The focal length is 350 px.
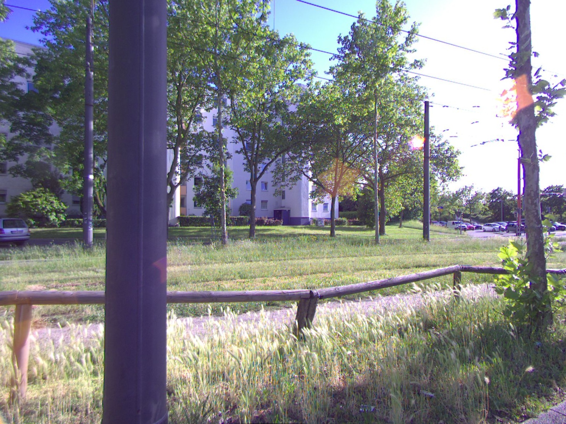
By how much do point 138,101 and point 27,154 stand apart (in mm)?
35032

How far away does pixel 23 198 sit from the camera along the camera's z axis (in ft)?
103

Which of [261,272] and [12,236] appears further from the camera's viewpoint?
[12,236]

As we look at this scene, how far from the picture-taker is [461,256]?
12734mm

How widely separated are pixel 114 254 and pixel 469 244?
16.5 m

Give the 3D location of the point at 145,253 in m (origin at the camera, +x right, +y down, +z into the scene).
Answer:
(-4.38, 1.27, 10.99)

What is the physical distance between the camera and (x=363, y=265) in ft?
32.6

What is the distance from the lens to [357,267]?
30.9 feet

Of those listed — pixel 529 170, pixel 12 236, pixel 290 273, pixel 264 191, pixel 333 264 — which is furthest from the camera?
pixel 264 191

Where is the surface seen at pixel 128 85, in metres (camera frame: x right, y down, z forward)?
(-0.80, -0.63, 1.79)

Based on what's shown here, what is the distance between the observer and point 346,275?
27.0 ft

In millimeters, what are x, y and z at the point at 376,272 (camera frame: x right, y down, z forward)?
(2344, 1473, 8806)

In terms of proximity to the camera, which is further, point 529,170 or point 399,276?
point 399,276

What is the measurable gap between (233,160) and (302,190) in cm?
1120

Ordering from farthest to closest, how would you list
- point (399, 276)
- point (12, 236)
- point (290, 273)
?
point (12, 236), point (290, 273), point (399, 276)

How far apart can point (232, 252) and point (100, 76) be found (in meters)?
10.5

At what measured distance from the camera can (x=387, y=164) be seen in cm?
3483

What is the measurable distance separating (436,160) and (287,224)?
19003 millimetres

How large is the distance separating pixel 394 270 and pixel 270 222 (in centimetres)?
3881

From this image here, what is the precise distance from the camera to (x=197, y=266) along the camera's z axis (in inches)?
341

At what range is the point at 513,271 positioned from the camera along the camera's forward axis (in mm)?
4441

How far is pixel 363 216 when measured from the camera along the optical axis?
165ft

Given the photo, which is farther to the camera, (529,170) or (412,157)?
(412,157)
